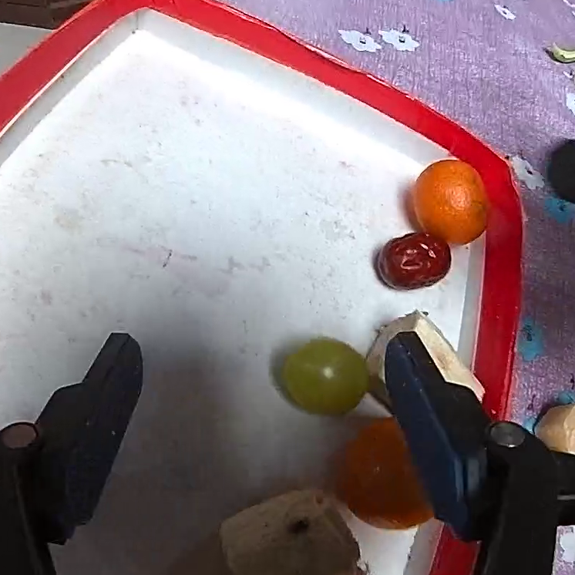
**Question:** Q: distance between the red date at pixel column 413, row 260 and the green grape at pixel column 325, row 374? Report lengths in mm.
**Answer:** That's roughly 58 mm.

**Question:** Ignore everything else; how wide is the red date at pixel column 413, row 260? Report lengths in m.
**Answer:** It measures about 0.021 m.

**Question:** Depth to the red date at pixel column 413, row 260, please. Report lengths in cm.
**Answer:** Its depth is about 16.7 cm.

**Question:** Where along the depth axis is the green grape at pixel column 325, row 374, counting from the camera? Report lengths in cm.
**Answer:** That's 13.4 cm.

